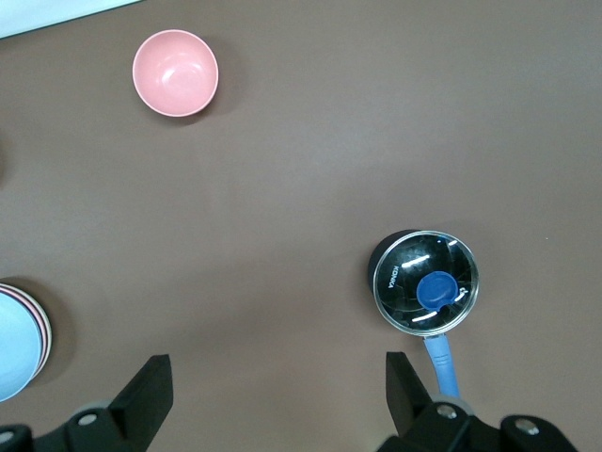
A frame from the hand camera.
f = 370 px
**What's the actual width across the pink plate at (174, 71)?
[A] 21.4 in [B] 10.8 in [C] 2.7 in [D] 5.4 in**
D

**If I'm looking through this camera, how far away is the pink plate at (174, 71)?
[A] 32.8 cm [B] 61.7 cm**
B

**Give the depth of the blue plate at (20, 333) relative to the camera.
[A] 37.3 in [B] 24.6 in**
B

